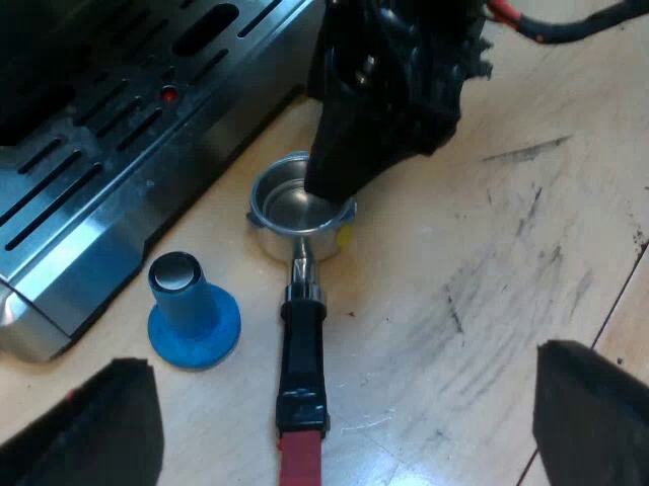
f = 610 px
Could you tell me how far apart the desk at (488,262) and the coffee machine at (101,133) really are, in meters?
0.239
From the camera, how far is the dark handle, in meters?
0.323
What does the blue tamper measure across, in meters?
0.048
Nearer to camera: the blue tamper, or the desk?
blue tamper
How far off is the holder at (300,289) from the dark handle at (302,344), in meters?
0.033
